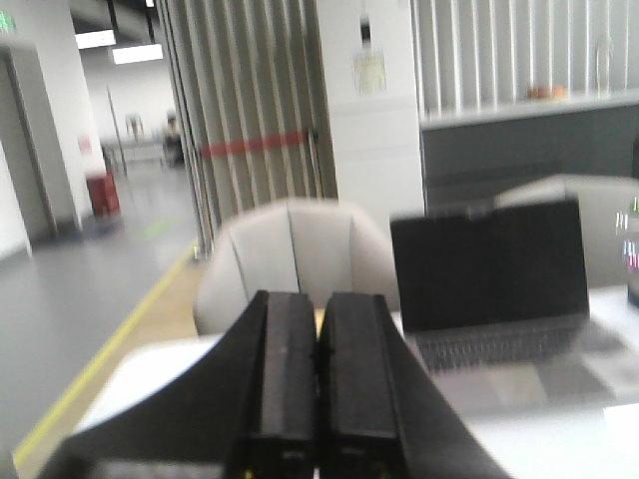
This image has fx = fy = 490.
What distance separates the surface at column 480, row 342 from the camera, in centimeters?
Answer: 75.0 cm.
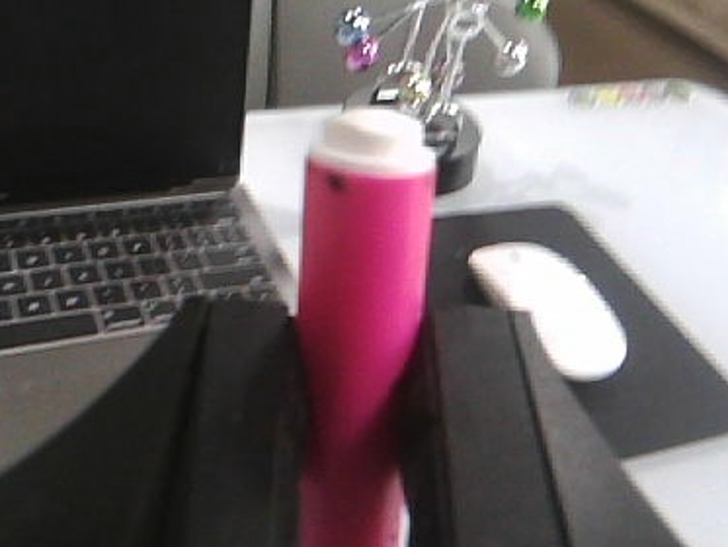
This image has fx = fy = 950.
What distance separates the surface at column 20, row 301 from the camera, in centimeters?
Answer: 49.2 cm.
